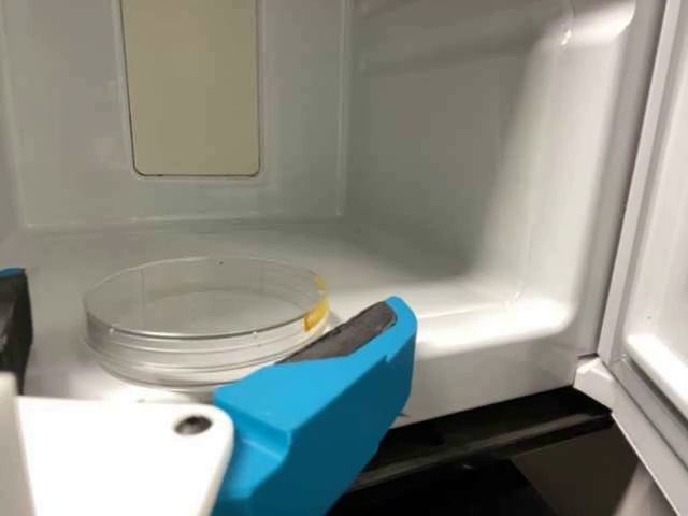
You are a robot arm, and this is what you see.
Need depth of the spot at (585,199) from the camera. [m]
0.216 m
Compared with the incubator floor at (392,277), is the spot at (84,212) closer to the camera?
no
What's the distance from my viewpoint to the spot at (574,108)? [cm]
21.8 cm
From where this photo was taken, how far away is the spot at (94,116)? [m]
0.364 m
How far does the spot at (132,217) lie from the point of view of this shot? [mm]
392 mm
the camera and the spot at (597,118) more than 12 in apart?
no
